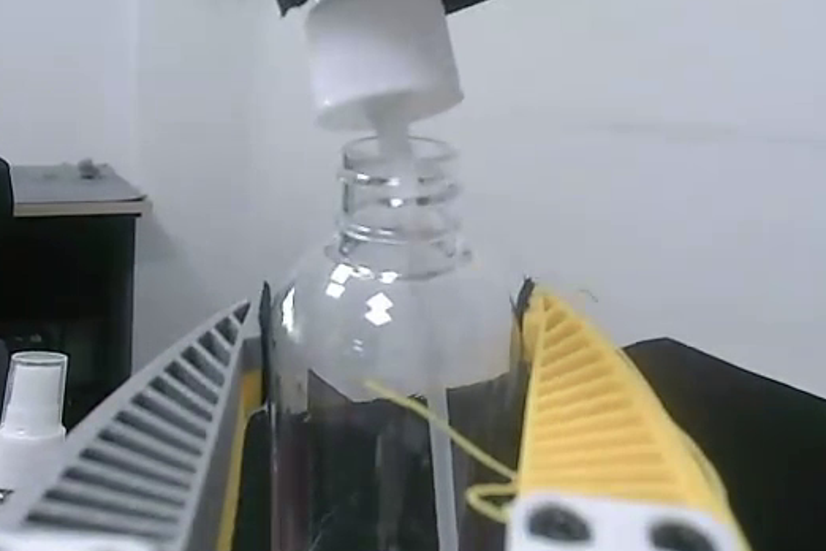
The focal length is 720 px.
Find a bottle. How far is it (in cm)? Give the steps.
Position in the image: (391, 306)
Opposite edges: (271, 356), (518, 356)
Span in the image = 518 - 271 = 247 px
Real span ≈ 4.1 cm
Depth = focal length × real span / span in the image = 720 × 4.1 / 247 = 12.0 cm
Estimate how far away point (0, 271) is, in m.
1.623
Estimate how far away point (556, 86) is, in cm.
84.9
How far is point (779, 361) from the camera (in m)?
0.629
